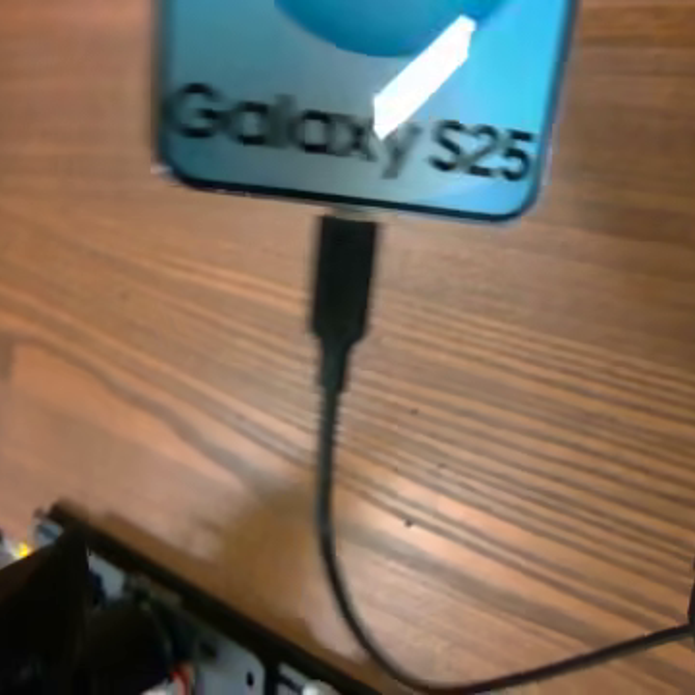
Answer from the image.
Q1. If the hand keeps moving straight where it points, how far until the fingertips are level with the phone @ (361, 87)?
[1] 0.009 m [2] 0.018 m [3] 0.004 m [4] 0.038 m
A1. [4] 0.038 m

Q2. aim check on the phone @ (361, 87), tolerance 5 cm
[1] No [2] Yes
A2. [1] No

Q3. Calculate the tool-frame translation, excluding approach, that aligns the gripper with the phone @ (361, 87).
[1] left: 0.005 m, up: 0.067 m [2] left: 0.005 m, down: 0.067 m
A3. [1] left: 0.005 m, up: 0.067 m

